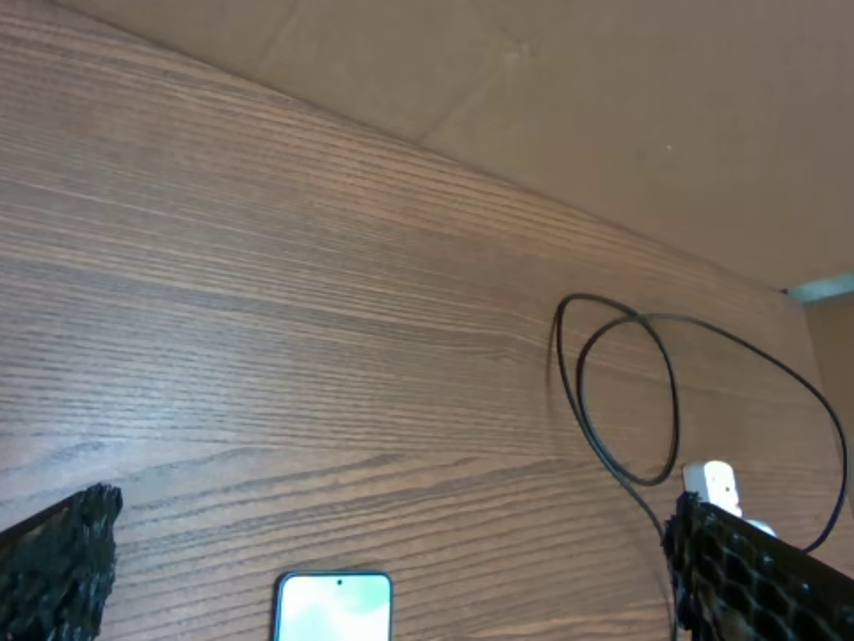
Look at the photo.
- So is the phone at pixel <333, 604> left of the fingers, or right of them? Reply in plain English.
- Aligning the TCP with the phone at pixel <333, 604> requires a shift to the left.
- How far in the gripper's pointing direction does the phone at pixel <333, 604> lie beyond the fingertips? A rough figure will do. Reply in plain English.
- Along the tool axis, the phone at pixel <333, 604> sits beyond the tool tip by 16 centimeters.
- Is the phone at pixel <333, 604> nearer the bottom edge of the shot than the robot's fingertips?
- Yes.
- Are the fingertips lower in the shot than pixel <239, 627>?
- No.
